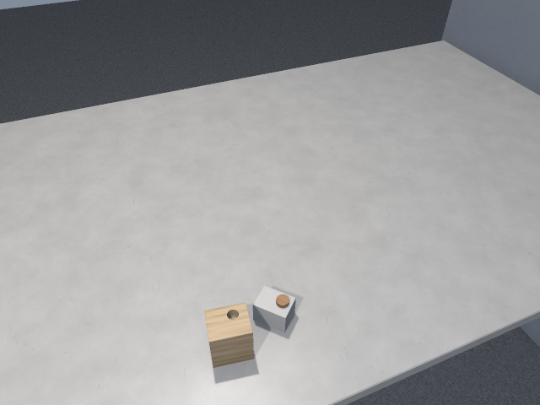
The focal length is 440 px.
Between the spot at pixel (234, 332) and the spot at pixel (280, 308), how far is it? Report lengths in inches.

4.1 inches

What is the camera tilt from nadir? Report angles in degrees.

47°

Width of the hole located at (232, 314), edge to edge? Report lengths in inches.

0.7 inches

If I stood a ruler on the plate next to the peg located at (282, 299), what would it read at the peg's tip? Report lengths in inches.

0.3 inches

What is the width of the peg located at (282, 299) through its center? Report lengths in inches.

0.9 inches

